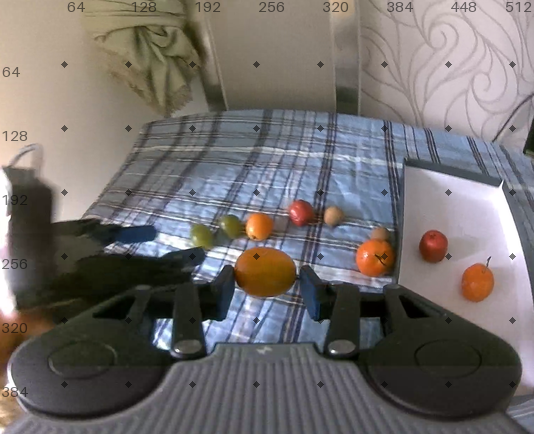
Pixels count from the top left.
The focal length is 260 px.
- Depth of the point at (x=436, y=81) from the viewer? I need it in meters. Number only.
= 0.455
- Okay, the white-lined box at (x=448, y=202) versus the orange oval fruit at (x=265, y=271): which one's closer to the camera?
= orange oval fruit
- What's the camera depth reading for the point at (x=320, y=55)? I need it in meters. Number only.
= 0.478
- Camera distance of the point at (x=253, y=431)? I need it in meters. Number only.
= 0.034
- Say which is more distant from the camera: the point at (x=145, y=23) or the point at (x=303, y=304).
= point at (x=145, y=23)
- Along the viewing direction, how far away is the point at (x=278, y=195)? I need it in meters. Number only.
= 0.366
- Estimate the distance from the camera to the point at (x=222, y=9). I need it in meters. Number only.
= 0.454
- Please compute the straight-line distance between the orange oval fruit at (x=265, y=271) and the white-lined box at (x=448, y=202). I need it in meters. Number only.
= 0.309
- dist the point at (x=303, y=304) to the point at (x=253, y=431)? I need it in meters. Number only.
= 0.219
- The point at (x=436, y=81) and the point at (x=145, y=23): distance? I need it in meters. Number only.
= 0.669
